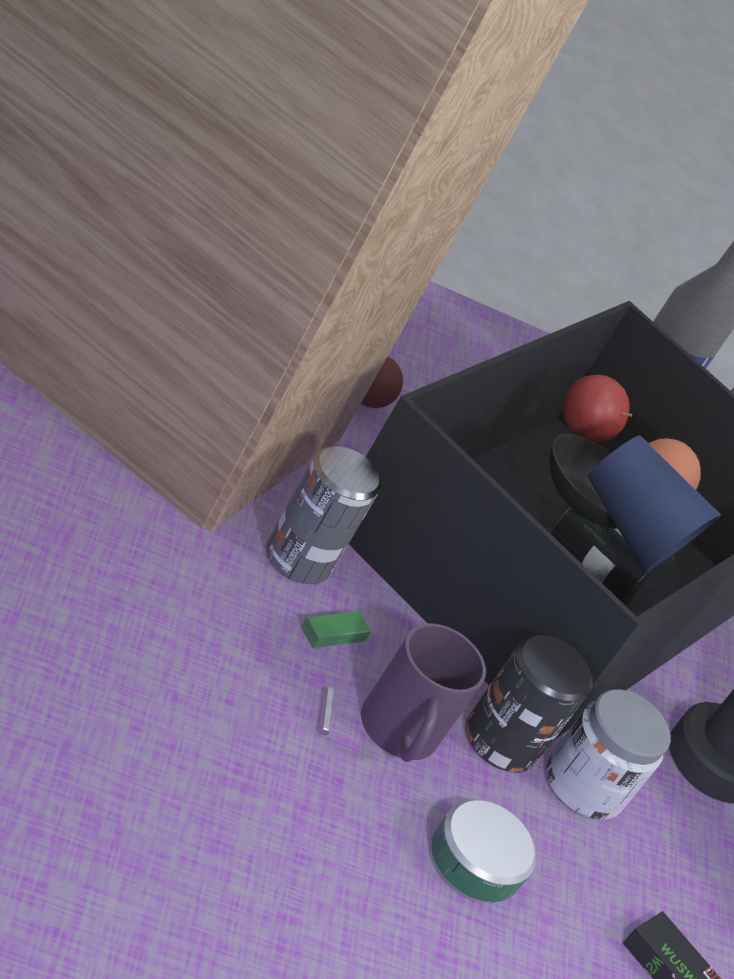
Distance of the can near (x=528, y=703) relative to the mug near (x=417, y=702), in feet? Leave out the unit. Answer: 0.3
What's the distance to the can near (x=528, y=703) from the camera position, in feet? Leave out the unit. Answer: 5.6
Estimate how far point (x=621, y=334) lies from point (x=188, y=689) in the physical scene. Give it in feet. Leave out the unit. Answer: 2.3
